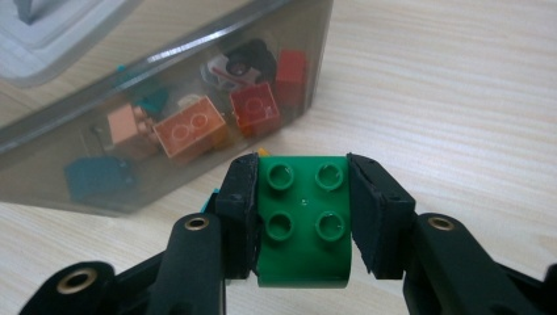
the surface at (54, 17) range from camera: 0.311 m.
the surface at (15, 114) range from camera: 0.273 m.
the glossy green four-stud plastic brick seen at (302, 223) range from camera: 0.092 m.
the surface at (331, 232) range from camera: 0.091 m.
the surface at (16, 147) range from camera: 0.098 m.
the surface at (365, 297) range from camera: 0.183 m.
